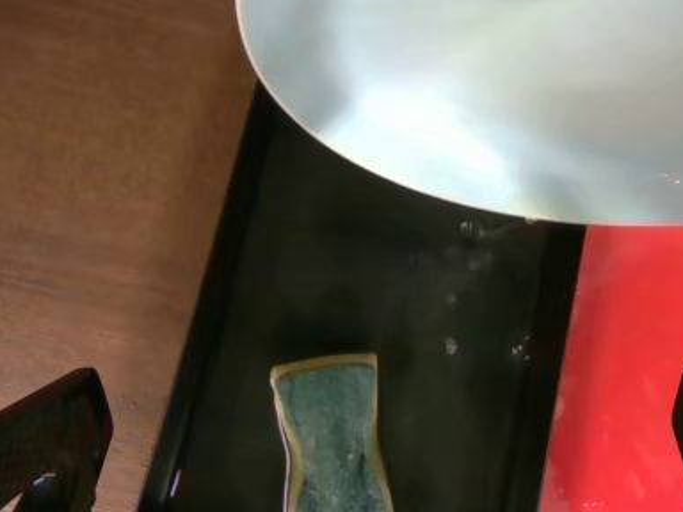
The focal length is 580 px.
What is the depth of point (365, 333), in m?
0.325
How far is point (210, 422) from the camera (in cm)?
30.8
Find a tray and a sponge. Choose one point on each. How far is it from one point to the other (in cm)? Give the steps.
Tray: at (361, 265), depth ≈ 33.1 cm
Sponge: at (326, 388), depth ≈ 29.2 cm
Difference in the image plane ≈ 5.9 cm
Depth difference = 33.1 − 29.2 = 3.9 cm
Distance = √(difference in the image plane² + depth difference²) = √(5.9² + 3.9²) = 7.1 cm
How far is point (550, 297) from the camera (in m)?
0.322
